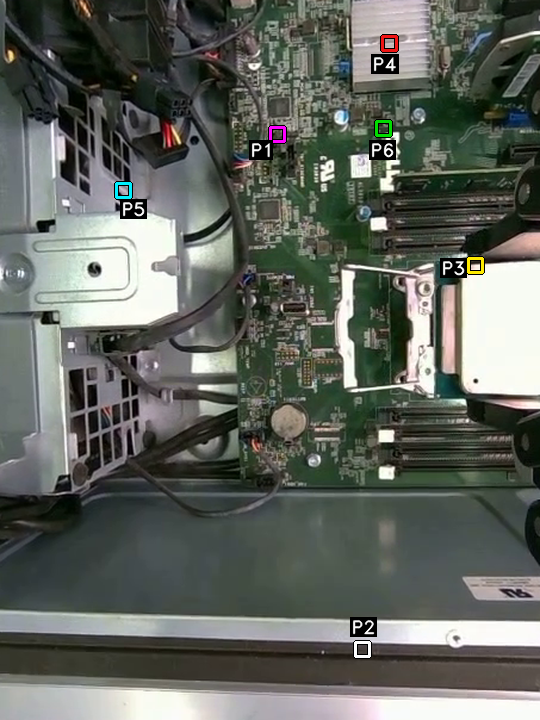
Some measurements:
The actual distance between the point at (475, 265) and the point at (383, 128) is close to 0.161 metres.
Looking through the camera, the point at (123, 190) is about 0.278 metres away.
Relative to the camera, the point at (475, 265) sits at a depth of 0.141 metres.
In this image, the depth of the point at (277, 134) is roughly 0.271 metres.
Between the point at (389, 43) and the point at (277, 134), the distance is 0.076 metres.
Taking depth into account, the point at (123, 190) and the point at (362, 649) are 0.259 metres apart.
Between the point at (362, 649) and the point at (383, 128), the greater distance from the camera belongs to the point at (383, 128).
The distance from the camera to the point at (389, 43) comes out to 0.256 metres.
